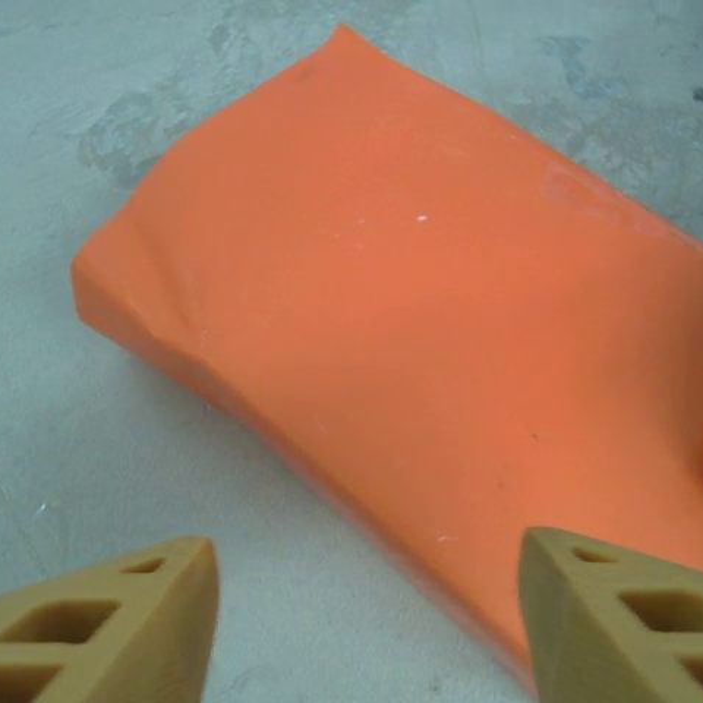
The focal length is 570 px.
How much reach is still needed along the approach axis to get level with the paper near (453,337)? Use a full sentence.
Counting only the direction the gripper points, the paper is ahead of the jaw tips by 3.7 inches.
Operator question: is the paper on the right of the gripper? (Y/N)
Y
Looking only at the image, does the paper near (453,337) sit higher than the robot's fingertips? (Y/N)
Y.
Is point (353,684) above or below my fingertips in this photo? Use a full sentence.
In the photo, point (353,684) is below the fingertips.
